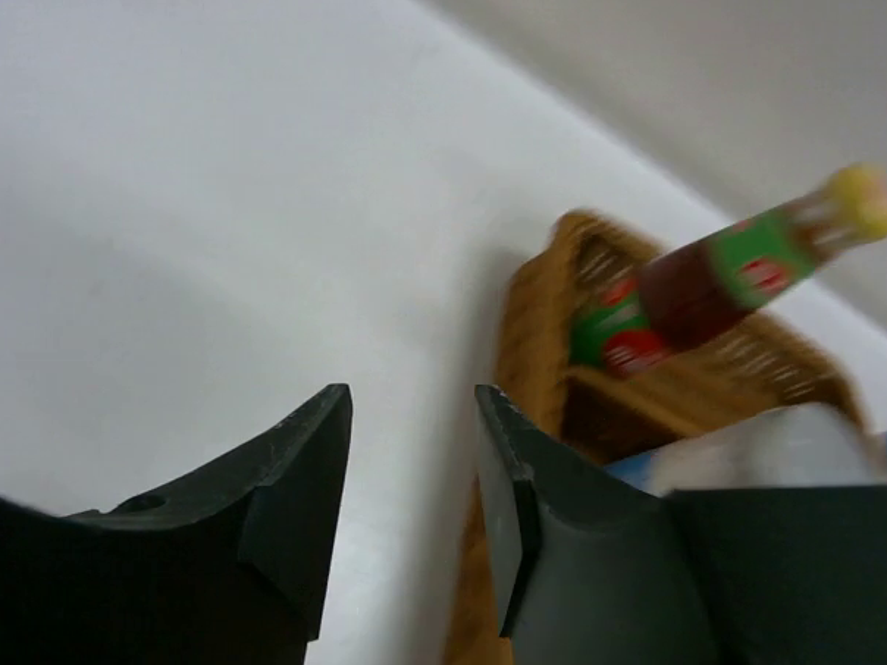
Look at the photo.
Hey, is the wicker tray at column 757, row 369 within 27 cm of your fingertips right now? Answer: no
